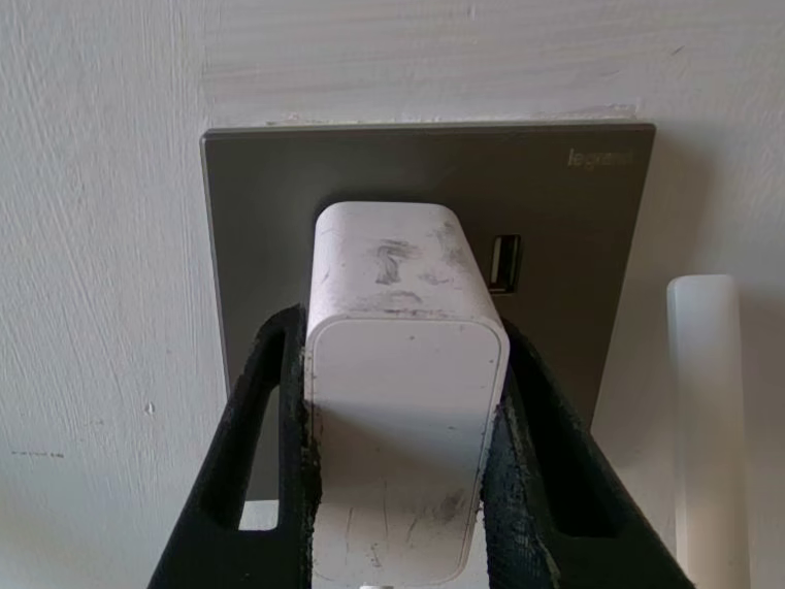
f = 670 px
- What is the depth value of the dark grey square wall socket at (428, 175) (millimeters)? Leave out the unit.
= 129
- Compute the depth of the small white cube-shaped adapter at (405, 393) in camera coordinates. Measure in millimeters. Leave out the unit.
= 101
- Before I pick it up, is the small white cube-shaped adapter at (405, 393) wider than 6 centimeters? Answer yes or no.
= no
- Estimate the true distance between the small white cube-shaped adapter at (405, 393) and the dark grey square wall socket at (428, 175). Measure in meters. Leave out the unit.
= 0.05
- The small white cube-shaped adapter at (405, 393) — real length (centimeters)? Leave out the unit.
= 7
